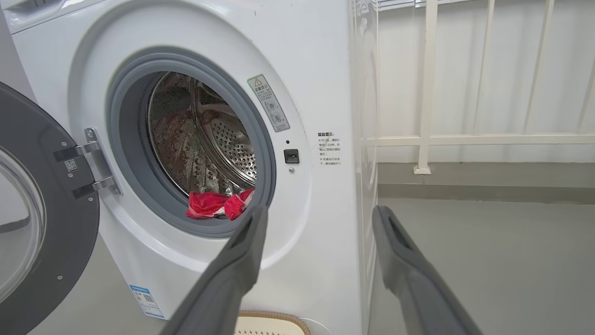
depth diff the white railing seen at column 505, row 138 - point column 148, row 216	0.550 meters
range to point column 386, row 42	1.253 meters
depth at point column 54, row 211	0.472 meters
